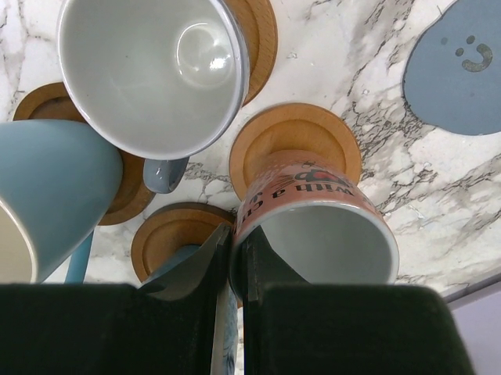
Could you figure out which of the light blue cup located at x=46, y=195 and the dark brown coaster located at x=168, y=230 is farther away?
Answer: The dark brown coaster
Would a ruler show the dark brown coaster located at x=168, y=230 as wider than 2.4 cm? Write 1 for yes and 0 for no.
Answer: 1
How far does the dark brown coaster located at x=168, y=230 sit from the light blue cup located at x=46, y=195?
Answer: 11.0 cm
When you look at this photo, can you tell me which of the two, the grey-white cup located at x=148, y=70 or the salmon cup located at x=314, y=226, is positioned farther away from the camera that took it?
Answer: The salmon cup
